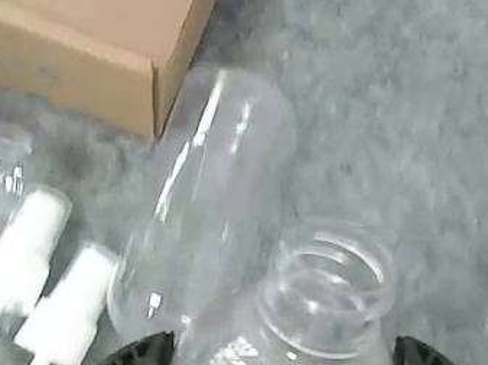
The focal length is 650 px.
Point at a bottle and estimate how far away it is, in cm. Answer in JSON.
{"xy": [221, 156], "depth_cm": 25.7}
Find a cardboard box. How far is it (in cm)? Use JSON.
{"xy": [74, 3], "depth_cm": 26.3}
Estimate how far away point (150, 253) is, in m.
0.244
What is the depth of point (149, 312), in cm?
23.7
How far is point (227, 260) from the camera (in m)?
0.247
